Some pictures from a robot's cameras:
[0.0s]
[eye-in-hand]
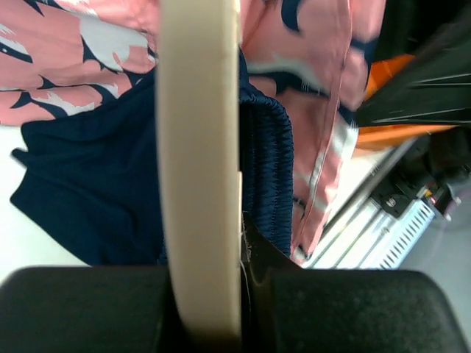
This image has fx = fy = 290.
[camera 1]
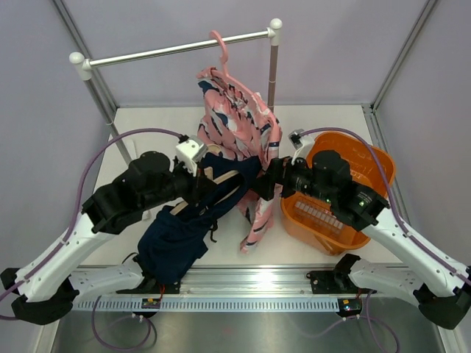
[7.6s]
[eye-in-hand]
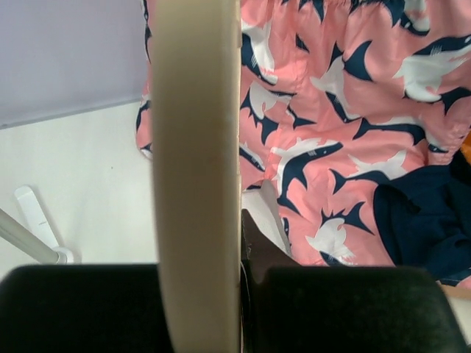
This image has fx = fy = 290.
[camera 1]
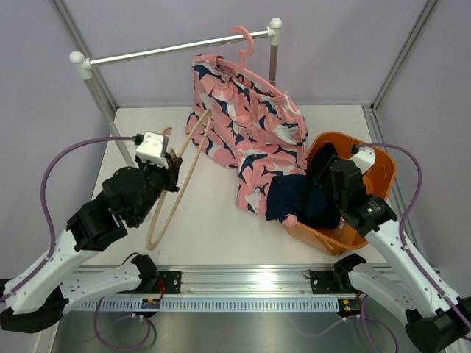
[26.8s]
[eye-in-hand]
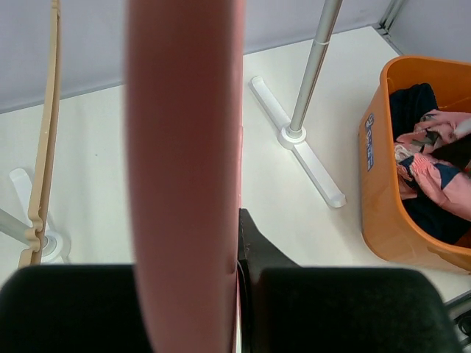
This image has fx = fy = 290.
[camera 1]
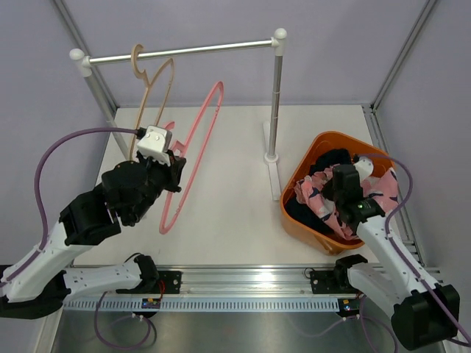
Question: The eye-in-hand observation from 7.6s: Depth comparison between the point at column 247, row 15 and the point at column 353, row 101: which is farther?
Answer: The point at column 353, row 101

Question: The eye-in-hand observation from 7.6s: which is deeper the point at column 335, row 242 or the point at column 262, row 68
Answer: The point at column 335, row 242

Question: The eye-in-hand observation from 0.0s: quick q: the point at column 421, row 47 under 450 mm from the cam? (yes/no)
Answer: Yes

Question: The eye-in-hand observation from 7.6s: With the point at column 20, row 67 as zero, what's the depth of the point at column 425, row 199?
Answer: About -202 mm

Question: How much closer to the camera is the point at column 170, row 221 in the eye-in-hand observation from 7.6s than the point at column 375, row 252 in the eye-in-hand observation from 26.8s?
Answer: 472 mm

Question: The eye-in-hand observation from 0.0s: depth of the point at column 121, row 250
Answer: About 405 mm

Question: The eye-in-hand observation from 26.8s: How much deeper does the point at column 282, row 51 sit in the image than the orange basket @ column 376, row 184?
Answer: About 307 mm

